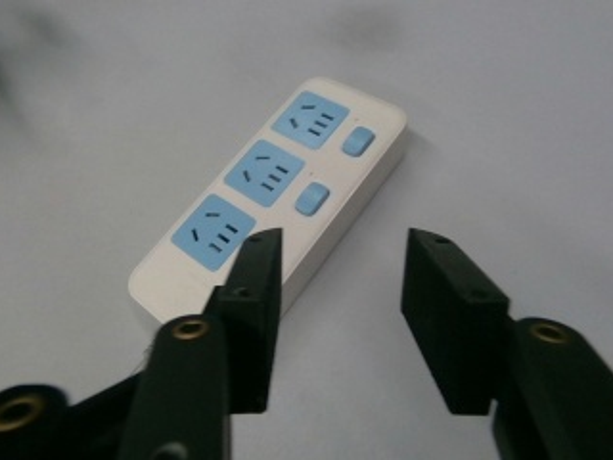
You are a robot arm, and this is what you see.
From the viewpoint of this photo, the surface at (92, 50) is 0.353 m away.
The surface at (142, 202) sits 0.267 m from the camera.
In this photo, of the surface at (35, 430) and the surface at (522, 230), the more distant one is the surface at (522, 230).
